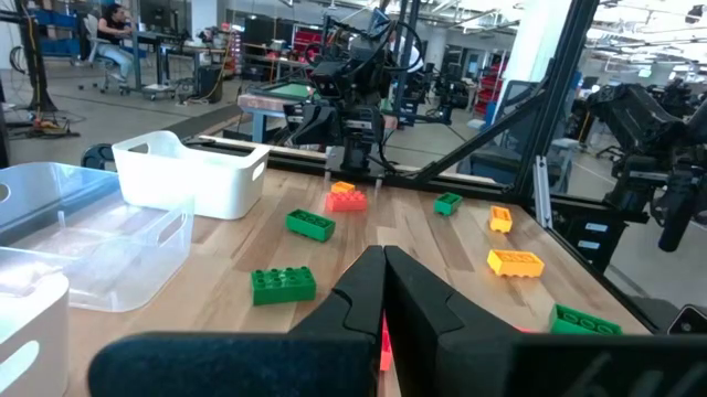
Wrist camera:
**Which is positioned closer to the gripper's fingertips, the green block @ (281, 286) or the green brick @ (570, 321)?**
The green block.

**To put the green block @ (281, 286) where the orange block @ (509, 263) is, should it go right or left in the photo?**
Right.

